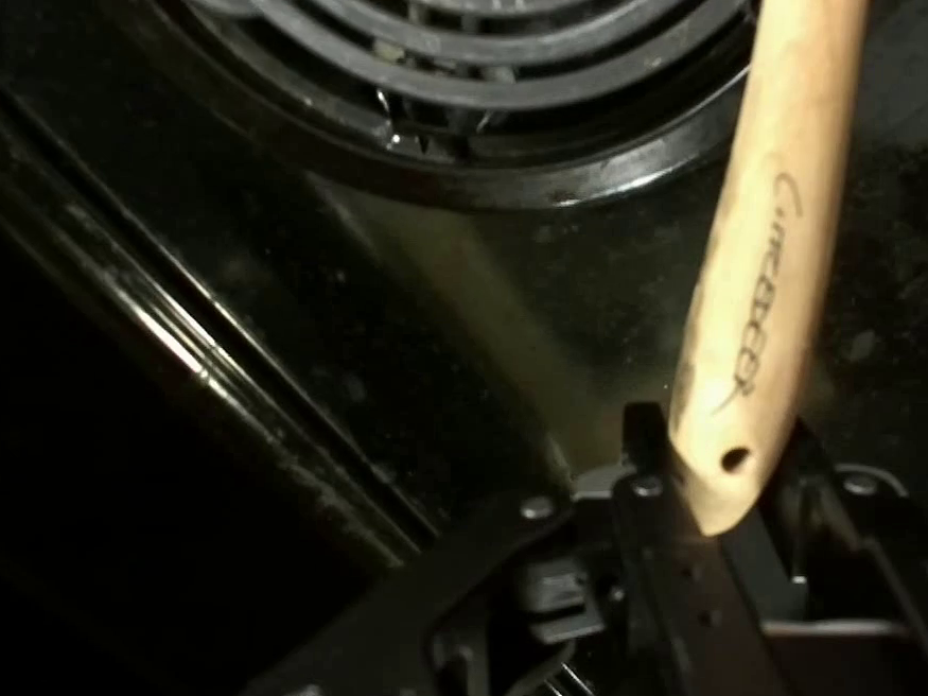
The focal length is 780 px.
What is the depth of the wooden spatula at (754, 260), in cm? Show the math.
Real size: about 2.2 cm
Endpoints: (706, 250), (828, 277)
Size in pixels = sqrt((828 - 706)^2 + (277 - 250)^2) = 125 px
Depth = focal length * real size / size in pixels = 780 * 2.2 / 125 = 13.7 cm
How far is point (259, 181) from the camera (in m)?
0.232
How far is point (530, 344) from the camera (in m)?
0.261
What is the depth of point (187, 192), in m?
0.233
